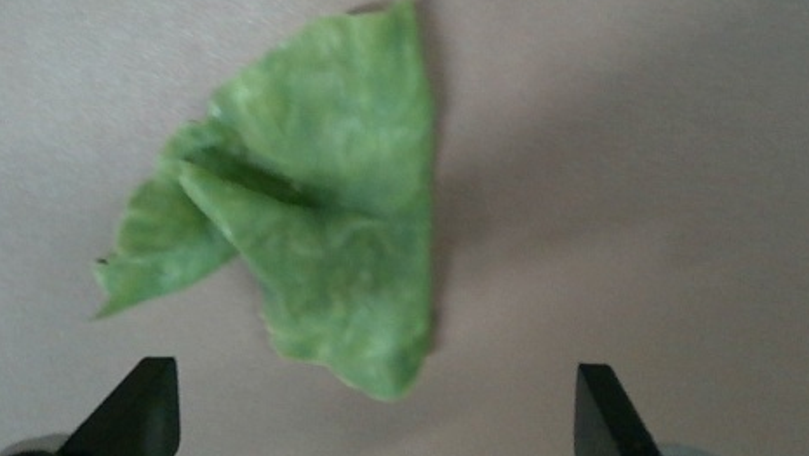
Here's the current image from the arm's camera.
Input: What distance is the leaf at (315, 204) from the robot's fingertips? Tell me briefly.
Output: The Euclidean distance from the gripper fingertips to the leaf at (315, 204) is 0.058 m.
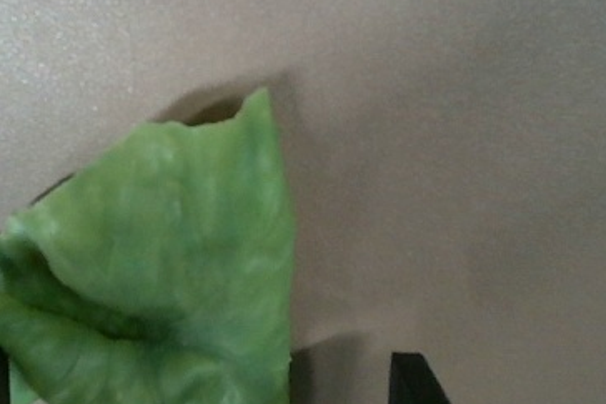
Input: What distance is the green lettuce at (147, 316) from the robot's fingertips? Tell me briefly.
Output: The Euclidean distance from the gripper fingertips to the green lettuce at (147, 316) is 0.033 m.
